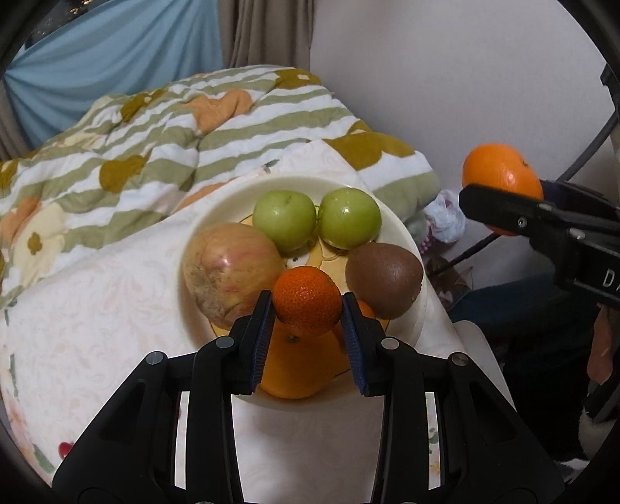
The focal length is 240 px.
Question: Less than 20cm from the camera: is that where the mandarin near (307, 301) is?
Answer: Yes

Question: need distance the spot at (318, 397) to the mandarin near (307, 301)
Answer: That's roughly 8.2cm.

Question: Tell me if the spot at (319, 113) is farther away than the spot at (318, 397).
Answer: Yes

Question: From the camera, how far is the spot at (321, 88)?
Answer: Looks like 73.7cm.

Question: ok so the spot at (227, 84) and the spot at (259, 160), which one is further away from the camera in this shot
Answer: The more distant is the spot at (227, 84).

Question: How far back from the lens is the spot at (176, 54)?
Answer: Estimated at 83.6cm.

